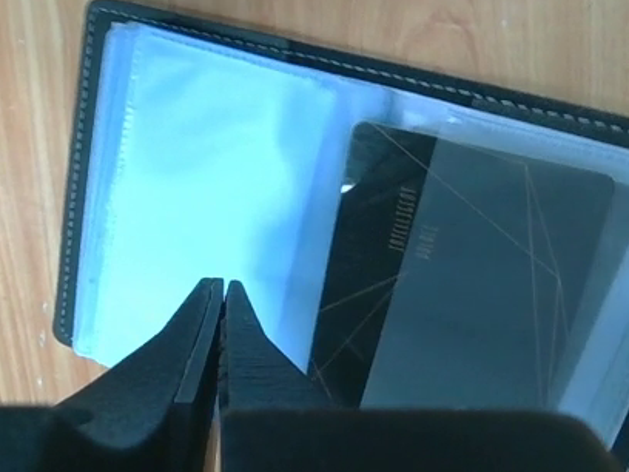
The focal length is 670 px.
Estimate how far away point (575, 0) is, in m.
0.13
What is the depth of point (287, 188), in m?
0.16
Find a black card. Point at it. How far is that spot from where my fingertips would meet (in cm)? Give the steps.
Where the fingertips would meet: at (220, 295), depth ≈ 14.9 cm
Black card: at (467, 225), depth ≈ 14.3 cm
Ahead = object depth − fingertip depth = 14.3 − 14.9 = -0.6 cm
Right of the fingertips ≈ 5.4 cm
Down from the fingertips ≈ -1.6 cm
Total distance = √(ahead² + right² + down²) = √((-0.6)² + 5.4² + (-1.6)²) = 5.7 cm
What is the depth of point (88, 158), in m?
0.18
